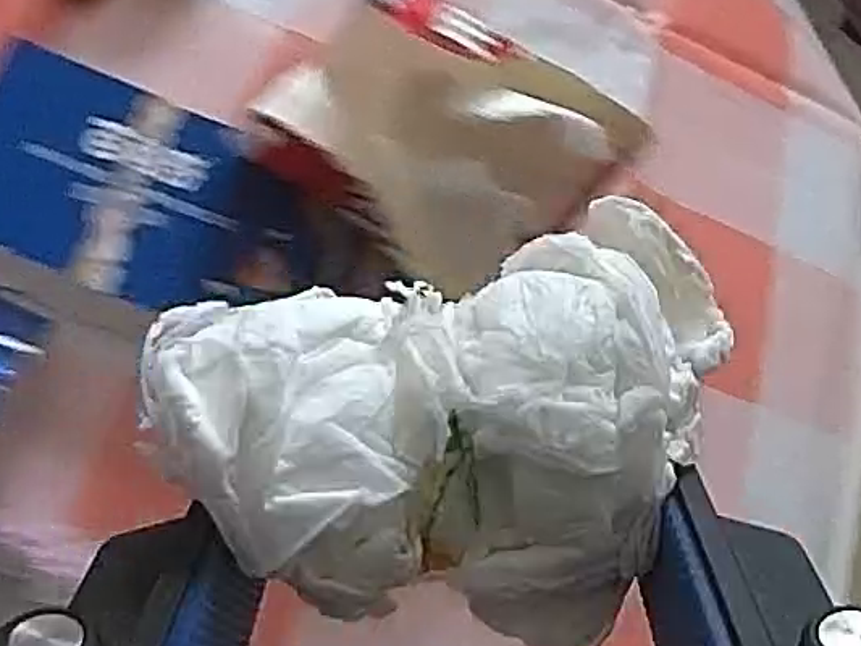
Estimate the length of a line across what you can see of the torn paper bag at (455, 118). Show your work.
Physical span ≈ 5.2 cm
Endpoints: (371, 214), (521, 45)
Apparent span = √((521 - 371)² + (214 - 45)²) = 226 px
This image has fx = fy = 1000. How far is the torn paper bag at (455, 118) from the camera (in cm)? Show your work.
Distance = focal length × physical span / apparent span = 1000 × 5.2 / 226 = 23.0 cm
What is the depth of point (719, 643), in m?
0.080
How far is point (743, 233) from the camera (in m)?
0.307
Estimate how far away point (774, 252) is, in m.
0.308
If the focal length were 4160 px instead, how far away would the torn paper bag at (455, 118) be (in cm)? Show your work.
Distance = focal length × physical span / apparent span = 4160 × 5.2 / 226 = 95.7 cm
